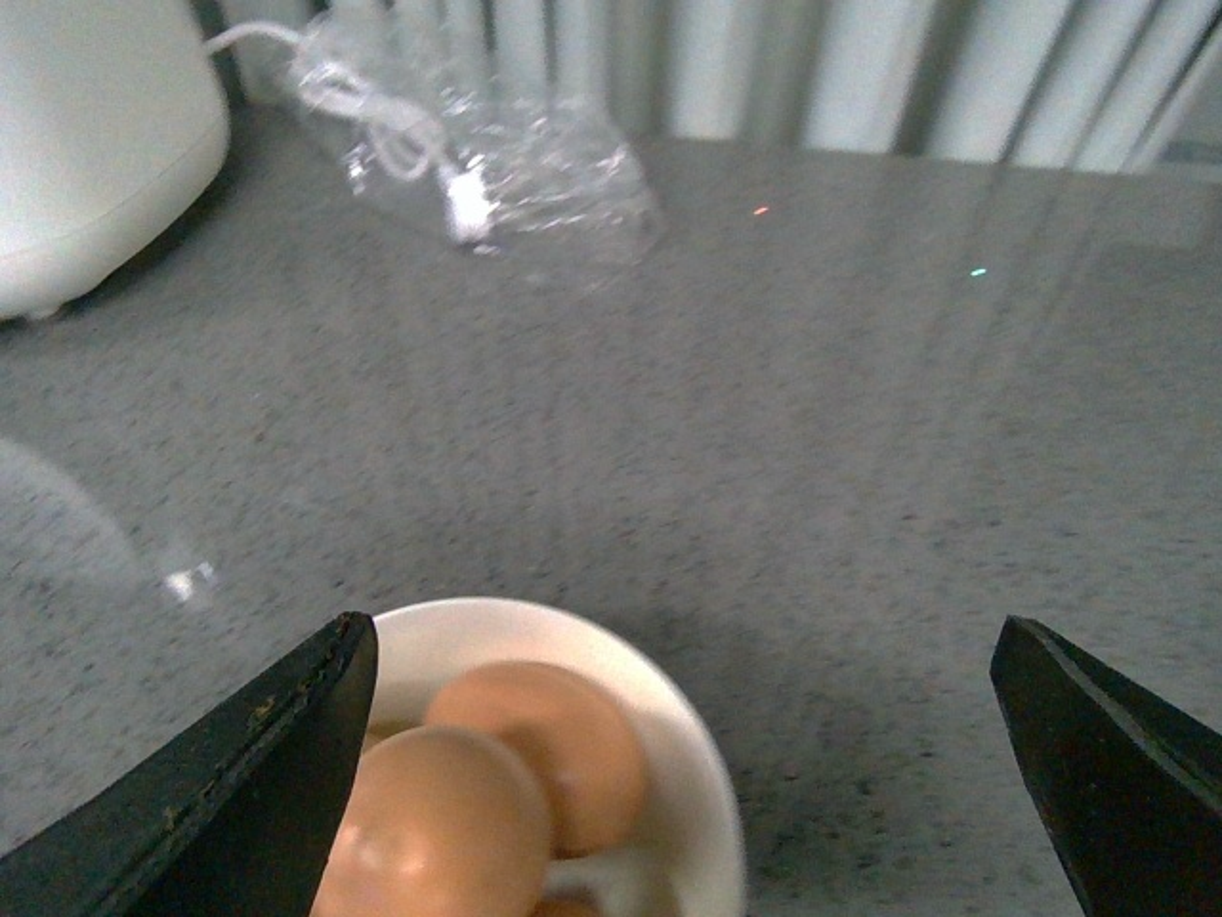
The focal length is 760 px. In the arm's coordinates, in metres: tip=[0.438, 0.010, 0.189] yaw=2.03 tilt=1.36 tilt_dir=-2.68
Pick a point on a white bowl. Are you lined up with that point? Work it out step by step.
White bowl: pixel (680, 868)
Going straight down, the gripper lands at: (642, 902)
Error right in the image: about 0.008 m
Error up in the image: about 0.005 m
Image right, in the arm's axes = (cos(yaw), sin(yaw)) = (cos(2.03), sin(2.03)) = (-0.443, 0.896)
Image up, in the arm's axes = (-sin(yaw), cos(yaw)) = (-0.896, -0.443)
Move = error right * image right + error up * image up = 0.008 * (-0.443, 0.896) + 0.005 * (-0.896, -0.443) = (-0.008, 0.005) m
Target = tip + move = (0.438, 0.010) + (-0.008, 0.005) = (0.430, 0.015) m
Distance to move = sqrt((-0.008)^2 + 0.005^2) = 0.009 m
Lined up (within 0.02 m)? 0.009 < 0.02, so yes
